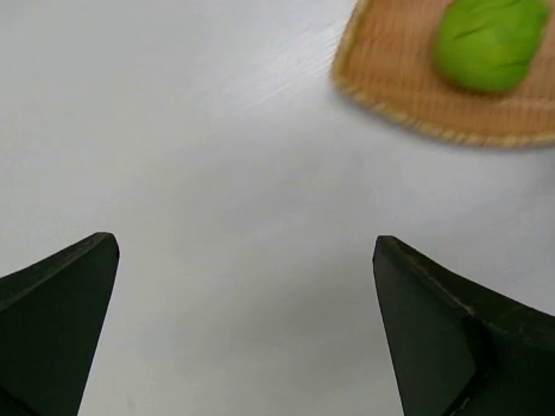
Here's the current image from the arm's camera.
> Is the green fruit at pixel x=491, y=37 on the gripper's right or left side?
Should be right.
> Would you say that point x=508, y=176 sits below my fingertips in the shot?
No.
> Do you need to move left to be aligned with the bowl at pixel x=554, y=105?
No.
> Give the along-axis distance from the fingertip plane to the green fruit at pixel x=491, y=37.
17.9 centimetres or so.
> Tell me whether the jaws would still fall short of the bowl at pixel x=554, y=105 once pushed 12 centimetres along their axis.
Yes.
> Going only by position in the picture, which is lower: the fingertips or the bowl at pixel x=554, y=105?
In the picture, the fingertips appear lower than the bowl at pixel x=554, y=105.
